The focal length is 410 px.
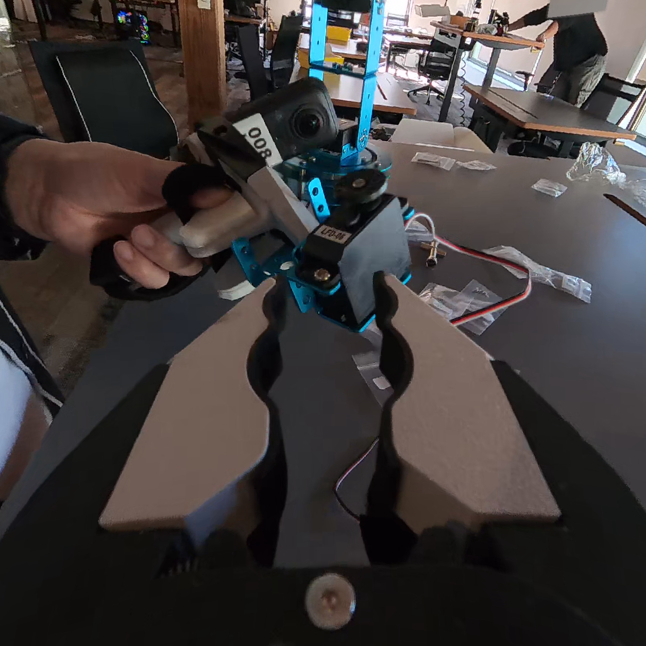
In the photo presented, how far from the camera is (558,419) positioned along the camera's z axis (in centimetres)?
7.8

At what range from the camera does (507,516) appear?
0.063 m

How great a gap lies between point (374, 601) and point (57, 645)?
0.036m

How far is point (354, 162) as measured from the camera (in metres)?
0.376

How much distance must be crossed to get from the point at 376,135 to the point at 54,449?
1951 mm

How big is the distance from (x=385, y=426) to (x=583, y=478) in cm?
3.4

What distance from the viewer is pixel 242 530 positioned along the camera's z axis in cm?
7.6

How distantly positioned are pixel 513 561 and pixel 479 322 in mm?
293

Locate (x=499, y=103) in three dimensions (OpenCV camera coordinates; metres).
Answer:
(1.257, -1.543, 2.806)

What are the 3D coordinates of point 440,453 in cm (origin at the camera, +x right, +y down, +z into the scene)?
(2.1, 2.3, 7.3)

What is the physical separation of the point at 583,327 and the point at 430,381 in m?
0.319

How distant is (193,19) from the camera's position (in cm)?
299.0

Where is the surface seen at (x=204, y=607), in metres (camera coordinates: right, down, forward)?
(-0.014, 0.034, 0.051)

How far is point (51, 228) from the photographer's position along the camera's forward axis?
0.818 feet

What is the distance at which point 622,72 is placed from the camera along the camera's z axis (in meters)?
4.123

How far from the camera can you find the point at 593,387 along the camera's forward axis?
284mm

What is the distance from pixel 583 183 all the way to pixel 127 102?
1.732 metres

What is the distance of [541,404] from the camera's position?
8.1 centimetres
